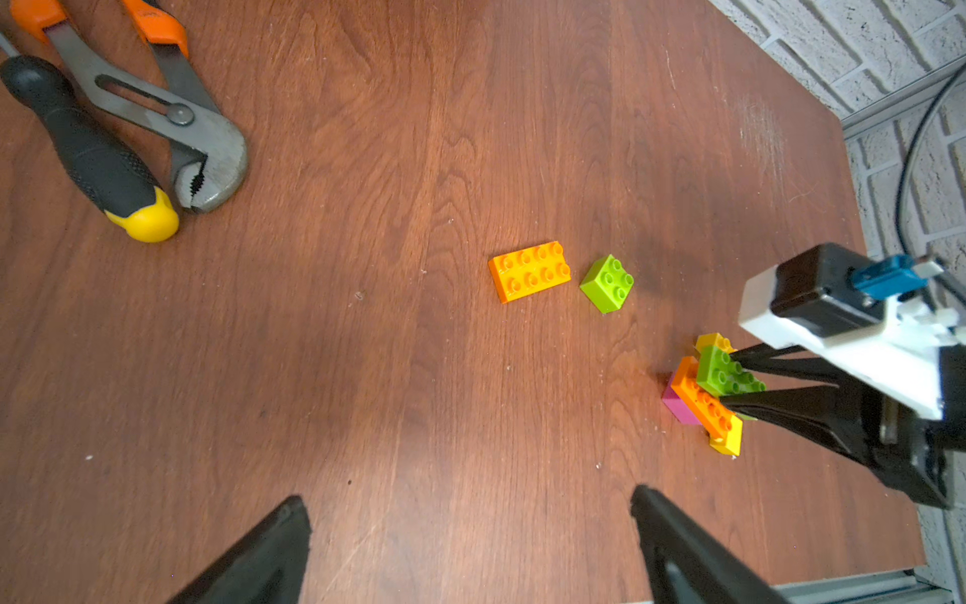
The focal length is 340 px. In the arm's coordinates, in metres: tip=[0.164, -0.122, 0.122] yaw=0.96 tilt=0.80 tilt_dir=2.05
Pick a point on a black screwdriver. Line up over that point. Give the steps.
Black screwdriver: pixel (89, 152)
Going straight down, the gripper lands at: (388, 444)
Error right in the picture ≈ -0.143 m
Error up in the picture ≈ 0.127 m
Picture right, in the arm's axes = (cos(yaw), sin(yaw)) = (cos(0.96), sin(0.96)) = (0.574, 0.819)
Picture up, in the arm's axes = (-sin(yaw), cos(yaw)) = (-0.819, 0.574)
Move = error right × picture right + error up × picture up = -0.143 × (0.574, 0.819) + 0.127 × (-0.819, 0.574) = (-0.186, -0.044) m
New position = tip + move = (0.164, -0.122) + (-0.186, -0.044) = (-0.022, -0.166) m
Length of the move = √((-0.186)² + (-0.044)²) = 0.191 m
Lined up to begin with (within 0.02 m)? 0.191 ≥ 0.02, so no
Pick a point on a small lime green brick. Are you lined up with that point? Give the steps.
Small lime green brick: pixel (606, 282)
Going straight down, the gripper lands at: (388, 444)
Error right in the picture ≈ 0.164 m
Error up in the picture ≈ 0.107 m
Picture right, in the arm's axes = (cos(yaw), sin(yaw)) = (cos(0.96), sin(0.96)) = (0.574, 0.819)
Picture up, in the arm's axes = (-sin(yaw), cos(yaw)) = (-0.819, 0.574)
Move = error right × picture right + error up × picture up = 0.164 × (0.574, 0.819) + 0.107 × (-0.819, 0.574) = (0.007, 0.196) m
New position = tip + move = (0.164, -0.122) + (0.007, 0.196) = (0.171, 0.074) m
Length of the move = √(0.007² + 0.196²) = 0.196 m
Lined up (within 0.02 m)? 0.196 ≥ 0.02, so no
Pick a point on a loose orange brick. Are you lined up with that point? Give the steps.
Loose orange brick: pixel (530, 270)
Going straight down, the gripper lands at: (388, 444)
Error right in the picture ≈ 0.100 m
Error up in the picture ≈ 0.113 m
Picture right, in the arm's axes = (cos(yaw), sin(yaw)) = (cos(0.96), sin(0.96)) = (0.574, 0.819)
Picture up, in the arm's axes = (-sin(yaw), cos(yaw)) = (-0.819, 0.574)
Move = error right × picture right + error up × picture up = 0.100 × (0.574, 0.819) + 0.113 × (-0.819, 0.574) = (-0.035, 0.147) m
New position = tip + move = (0.164, -0.122) + (-0.035, 0.147) = (0.129, 0.025) m
Length of the move = √((-0.035)² + 0.147²) = 0.151 m
Lined up (within 0.02 m)? 0.151 ≥ 0.02, so no
